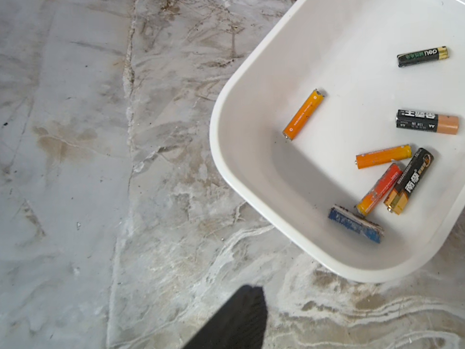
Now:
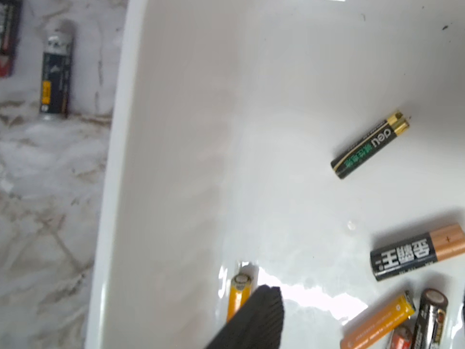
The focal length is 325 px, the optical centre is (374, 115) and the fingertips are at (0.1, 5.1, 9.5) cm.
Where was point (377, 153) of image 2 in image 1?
[425, 63]
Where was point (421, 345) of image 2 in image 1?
[407, 173]
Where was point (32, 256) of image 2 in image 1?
[214, 40]
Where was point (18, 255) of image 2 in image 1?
[208, 36]
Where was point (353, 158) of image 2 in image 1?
[411, 55]
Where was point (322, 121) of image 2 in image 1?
[398, 39]
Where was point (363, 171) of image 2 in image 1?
[413, 70]
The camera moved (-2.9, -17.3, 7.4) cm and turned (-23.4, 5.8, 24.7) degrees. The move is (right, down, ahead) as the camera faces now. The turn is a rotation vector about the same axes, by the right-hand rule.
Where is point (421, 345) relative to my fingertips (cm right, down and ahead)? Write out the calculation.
Match in image 1: (407, 173)
Lens distortion: small
Without the rotation = (407, 173) rotated by (23.4, -5.8, -24.7) degrees = (367, 30)
Disparity in y = 30 − 345 = -315 px
Pixels from centre = 30 − 115 = -85 px
Depth = (focal length × move down − pixels from centre × move ahead) / disparity = (325 × (-17.3) − (-85) × 7.4) / (-315) = (-5622.5 − (-629)) / (-315) = -4993.5 / (-315) = 15.9 cm
Right of the camera ≈ 2.3 cm
Down from the camera ≈ 10.6 cm
From the fingertips = (right, down, depth) − fingertips = (2.3, 10.6, 15.9) − (0.1, 5.1, 9.5) = (2.2, 5.5, 6.4) cm
Between the fingers? no
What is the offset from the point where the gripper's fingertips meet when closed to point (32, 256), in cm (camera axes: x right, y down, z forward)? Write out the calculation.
Match in image 1: (214, 40)
Lens distortion: small
Without the rotation = (214, 40) rotated by (23.4, -5.8, -24.7) degrees = (89, -22)
Disparity in y = -22 − 256 = -278 px
Pixels from centre = -22 − 115 = -137 px
Depth = (focal length × move down − pixels from centre × move ahead) / disparity = (325 × (-17.3) − (-137) × 7.4) / (-278) = (-5622.5 − (-1013.8)) / (-278) = -4608.7 / (-278) = 16.6 cm
Right of the camera ≈ -17.6 cm
Down from the camera ≈ 6.7 cm
From the fingertips = (right, down, depth) − fingertips = (-17.6, 6.7, 16.6) − (0.1, 5.1, 9.5) = (-17.7, 1.6, 7.1) cm
Between the fingers? no
